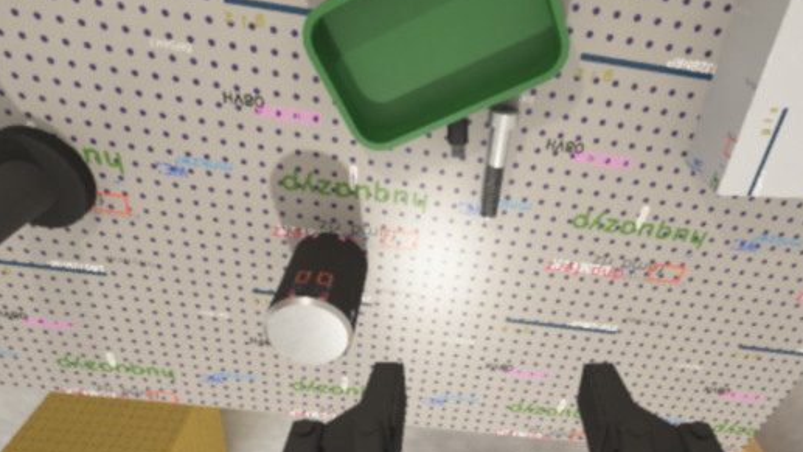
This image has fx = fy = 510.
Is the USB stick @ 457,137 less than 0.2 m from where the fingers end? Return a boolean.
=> False
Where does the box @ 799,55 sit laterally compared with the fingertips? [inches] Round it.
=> 8 in right
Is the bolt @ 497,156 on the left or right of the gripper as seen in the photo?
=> Right
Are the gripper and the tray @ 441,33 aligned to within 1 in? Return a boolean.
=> False
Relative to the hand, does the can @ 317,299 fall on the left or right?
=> Left
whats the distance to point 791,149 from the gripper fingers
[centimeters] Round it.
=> 35 cm
